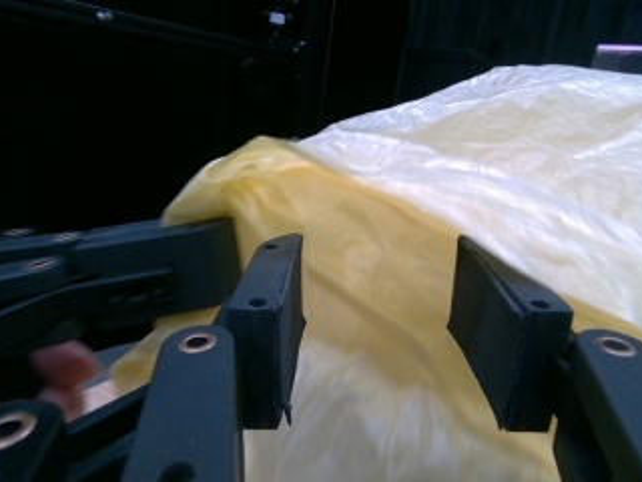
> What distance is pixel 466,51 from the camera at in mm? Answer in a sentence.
I'd say 1403 mm.
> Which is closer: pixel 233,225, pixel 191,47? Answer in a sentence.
It's pixel 233,225.
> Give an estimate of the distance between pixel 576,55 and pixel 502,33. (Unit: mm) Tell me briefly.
About 341 mm.
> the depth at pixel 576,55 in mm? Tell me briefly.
Around 1749 mm.
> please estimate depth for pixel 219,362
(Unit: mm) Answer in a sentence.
I'd estimate 65 mm.
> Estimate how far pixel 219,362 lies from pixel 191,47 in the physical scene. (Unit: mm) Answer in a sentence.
It comes to 1268 mm.
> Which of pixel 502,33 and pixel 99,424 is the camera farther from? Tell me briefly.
Pixel 502,33, I'd say.
